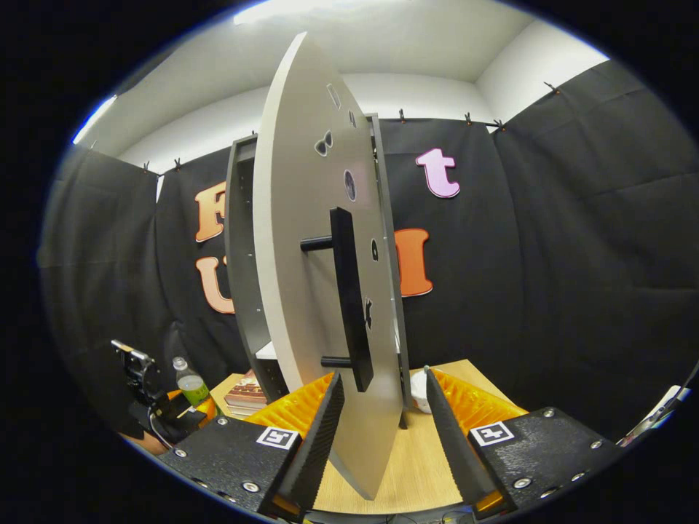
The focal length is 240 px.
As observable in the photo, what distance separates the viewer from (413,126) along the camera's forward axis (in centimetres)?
86.9

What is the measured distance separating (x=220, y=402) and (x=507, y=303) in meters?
1.219

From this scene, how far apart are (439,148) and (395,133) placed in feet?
0.687

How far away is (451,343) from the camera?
0.828 m

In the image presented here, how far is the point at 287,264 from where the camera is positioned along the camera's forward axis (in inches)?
5.42

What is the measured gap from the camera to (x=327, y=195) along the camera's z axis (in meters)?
0.206

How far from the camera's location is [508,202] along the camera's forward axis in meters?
0.814

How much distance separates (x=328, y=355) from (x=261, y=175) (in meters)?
0.152

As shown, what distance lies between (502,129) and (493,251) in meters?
0.729

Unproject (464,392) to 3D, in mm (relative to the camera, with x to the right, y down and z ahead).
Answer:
(59, 79, 94)

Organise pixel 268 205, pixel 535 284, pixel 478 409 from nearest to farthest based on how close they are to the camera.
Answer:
1. pixel 478 409
2. pixel 268 205
3. pixel 535 284

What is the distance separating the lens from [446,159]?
2.790 ft

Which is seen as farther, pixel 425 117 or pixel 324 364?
pixel 425 117

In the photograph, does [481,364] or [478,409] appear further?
[481,364]

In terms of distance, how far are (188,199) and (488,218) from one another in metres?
1.321

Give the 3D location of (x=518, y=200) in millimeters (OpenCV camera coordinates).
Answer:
(743, -324, 804)

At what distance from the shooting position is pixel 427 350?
2.743ft

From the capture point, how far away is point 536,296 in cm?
75.5

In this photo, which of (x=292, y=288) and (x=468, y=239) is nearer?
(x=292, y=288)

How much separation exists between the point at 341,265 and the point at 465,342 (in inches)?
36.03

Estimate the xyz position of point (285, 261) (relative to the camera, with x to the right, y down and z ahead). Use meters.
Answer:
(-0.039, 0.000, 0.135)

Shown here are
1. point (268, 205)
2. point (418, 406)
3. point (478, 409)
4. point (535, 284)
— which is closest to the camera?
point (478, 409)

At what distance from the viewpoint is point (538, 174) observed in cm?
67.4
